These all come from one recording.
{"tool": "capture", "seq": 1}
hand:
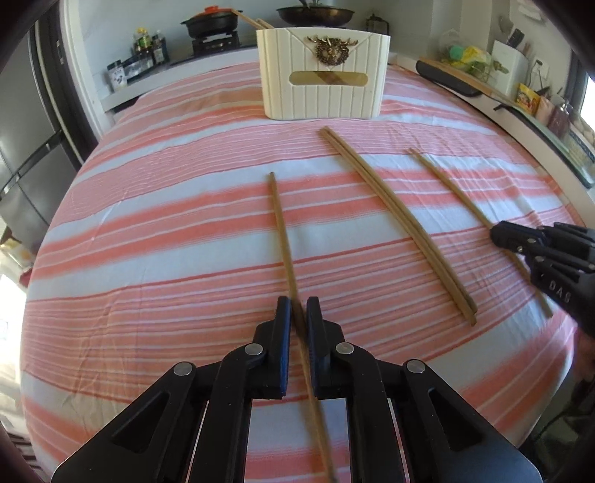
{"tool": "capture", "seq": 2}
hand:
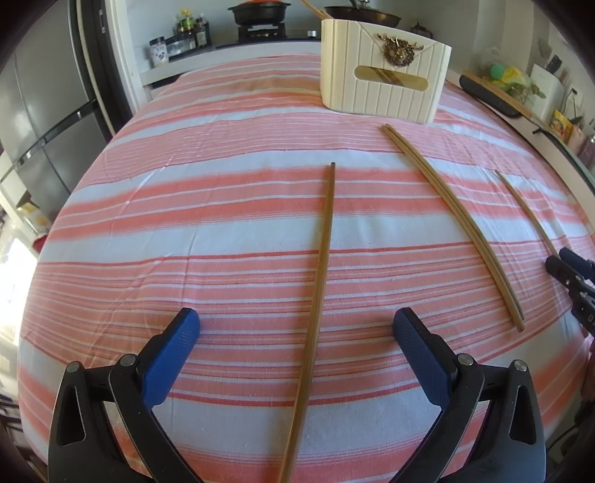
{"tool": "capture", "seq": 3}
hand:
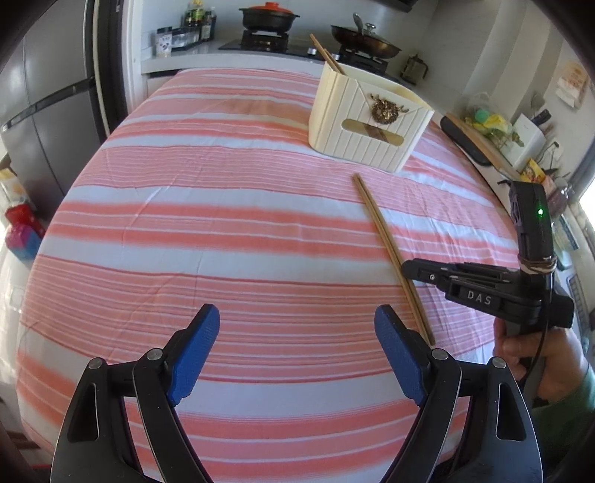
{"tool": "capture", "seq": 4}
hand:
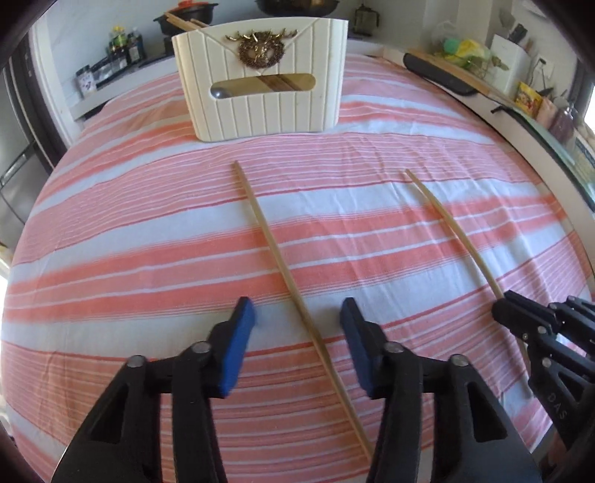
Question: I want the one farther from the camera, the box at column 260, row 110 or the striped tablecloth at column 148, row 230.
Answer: the box

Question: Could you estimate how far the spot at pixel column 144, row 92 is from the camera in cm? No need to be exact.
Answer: 37 centimeters

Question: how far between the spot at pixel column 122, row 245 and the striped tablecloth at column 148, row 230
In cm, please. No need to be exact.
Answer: 3 centimeters

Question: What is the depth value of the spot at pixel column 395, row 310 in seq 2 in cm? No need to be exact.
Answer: 11 centimeters

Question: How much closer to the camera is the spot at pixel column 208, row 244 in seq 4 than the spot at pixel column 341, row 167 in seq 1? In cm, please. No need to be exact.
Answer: 5 centimeters

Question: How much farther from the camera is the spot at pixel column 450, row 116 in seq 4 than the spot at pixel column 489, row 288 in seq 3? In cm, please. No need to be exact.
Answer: 17 centimeters

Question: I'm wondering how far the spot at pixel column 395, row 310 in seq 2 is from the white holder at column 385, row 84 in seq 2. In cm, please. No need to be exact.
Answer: 25 centimeters

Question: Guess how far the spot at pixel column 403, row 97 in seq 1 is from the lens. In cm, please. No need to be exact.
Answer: 33 centimeters

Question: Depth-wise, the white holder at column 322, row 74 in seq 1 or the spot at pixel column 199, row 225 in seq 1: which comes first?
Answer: the spot at pixel column 199, row 225 in seq 1

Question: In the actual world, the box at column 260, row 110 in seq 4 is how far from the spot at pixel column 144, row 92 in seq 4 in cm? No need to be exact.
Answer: 44 centimeters

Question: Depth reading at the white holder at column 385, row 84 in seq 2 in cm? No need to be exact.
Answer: 21 centimeters

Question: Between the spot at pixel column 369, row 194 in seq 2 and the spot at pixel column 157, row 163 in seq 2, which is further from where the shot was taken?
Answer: the spot at pixel column 157, row 163 in seq 2

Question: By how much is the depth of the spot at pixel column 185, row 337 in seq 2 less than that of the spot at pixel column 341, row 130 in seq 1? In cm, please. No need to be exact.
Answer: 15 centimeters

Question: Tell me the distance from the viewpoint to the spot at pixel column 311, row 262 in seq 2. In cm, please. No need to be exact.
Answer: 13 centimeters

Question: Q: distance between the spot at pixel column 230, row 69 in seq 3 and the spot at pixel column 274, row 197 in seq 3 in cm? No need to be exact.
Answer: 58 centimeters

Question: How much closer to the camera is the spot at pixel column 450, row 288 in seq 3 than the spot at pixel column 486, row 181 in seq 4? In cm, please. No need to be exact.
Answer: 4 centimeters

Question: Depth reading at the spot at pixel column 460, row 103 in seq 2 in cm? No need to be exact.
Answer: 34 centimeters

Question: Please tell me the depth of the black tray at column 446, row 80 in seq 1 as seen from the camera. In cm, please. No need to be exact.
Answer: 41 centimeters

